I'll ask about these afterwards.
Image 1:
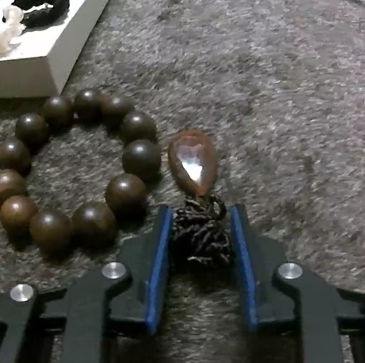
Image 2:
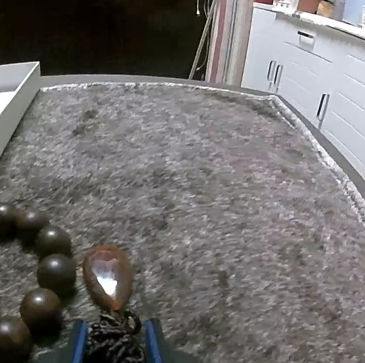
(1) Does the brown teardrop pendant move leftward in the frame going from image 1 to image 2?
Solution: yes
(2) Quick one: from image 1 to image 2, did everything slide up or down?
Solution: down
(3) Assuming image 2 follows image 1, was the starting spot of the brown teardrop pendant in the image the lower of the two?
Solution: no
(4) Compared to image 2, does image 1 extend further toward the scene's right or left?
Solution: left
